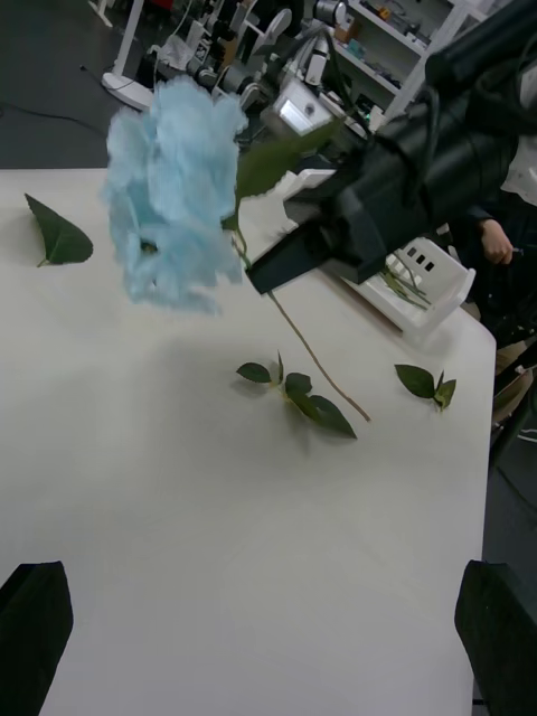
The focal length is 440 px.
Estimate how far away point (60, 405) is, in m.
0.353
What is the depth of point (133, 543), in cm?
30.8
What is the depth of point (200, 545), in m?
0.331
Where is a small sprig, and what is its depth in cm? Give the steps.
Location: (416, 382)
Opposite edges: (397, 365), (452, 397)
Apparent size = √((452 − 397)² + (397 − 365)²) = 64 px
True size ≈ 10.1 cm
Depth = focal length × true size / apparent size = 440 × 10.1 / 64 = 69.4 cm
